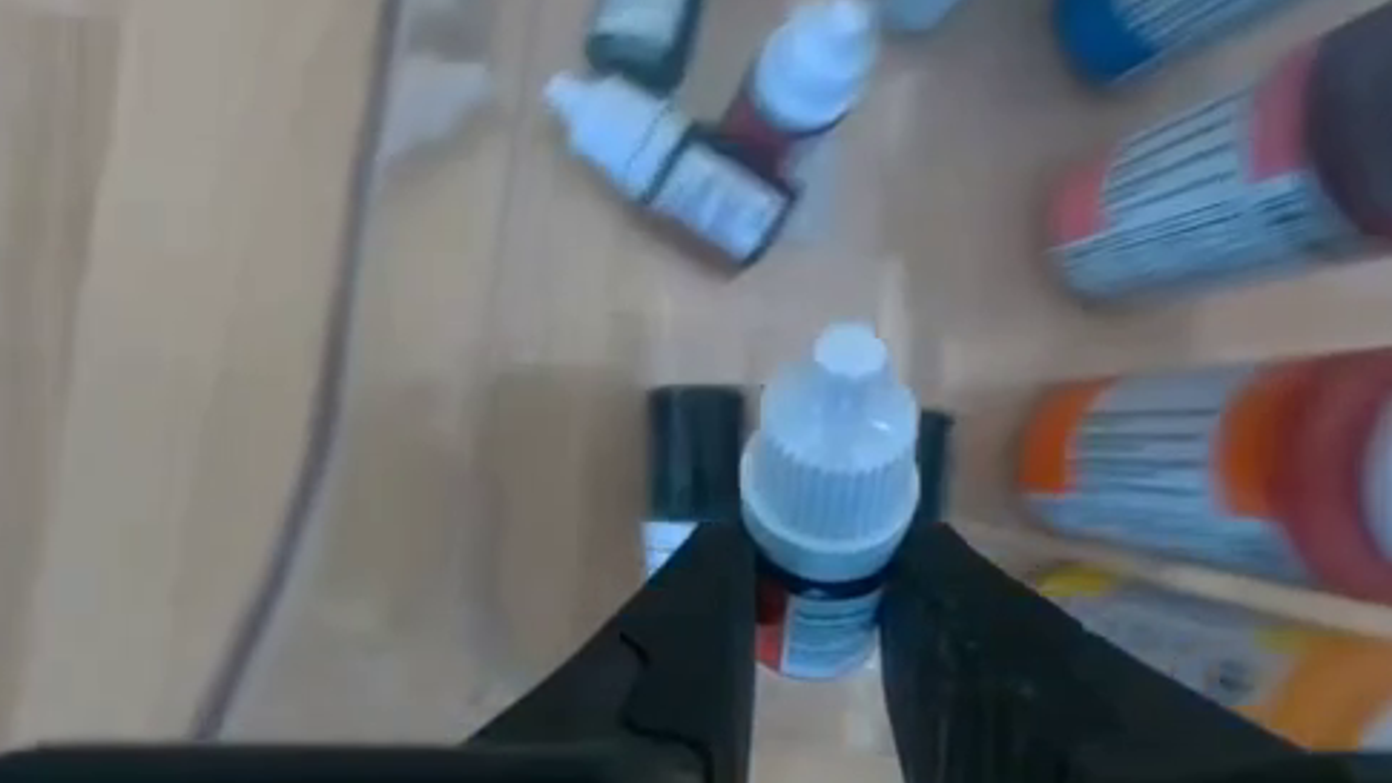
Between the yellow bottle at pixel (1350, 692) and the white cap at pixel (825, 463), the more distant from the lens is the yellow bottle.
The white cap at pixel (825, 463) has a width of 1.6 cm.
The 3D distance between the yellow bottle at pixel (1350, 692) and the white cap at pixel (825, 463) comes to 8.3 cm.
